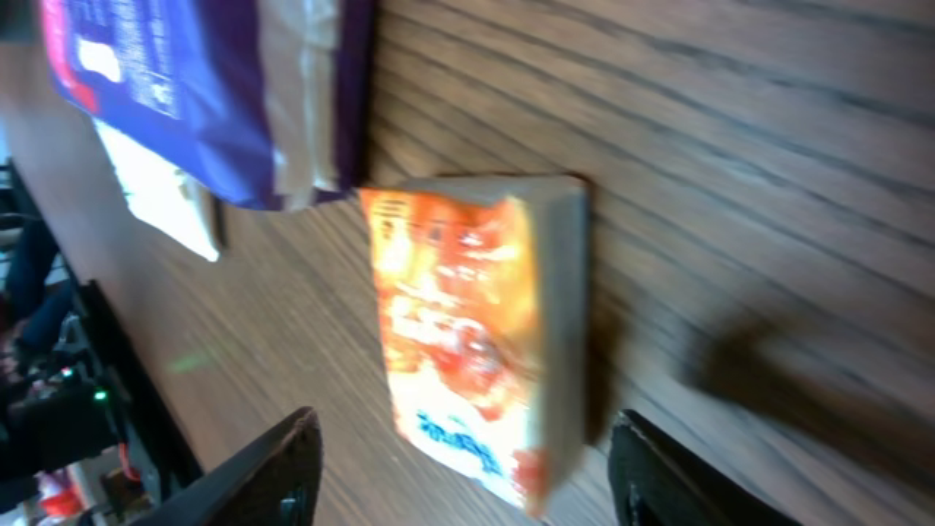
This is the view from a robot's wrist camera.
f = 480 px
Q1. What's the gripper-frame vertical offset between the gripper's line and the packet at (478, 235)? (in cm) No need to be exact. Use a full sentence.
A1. The vertical component of the packet at (478, 235)'s offset from the gripper axis, in the wrist image, is 4 centimeters up.

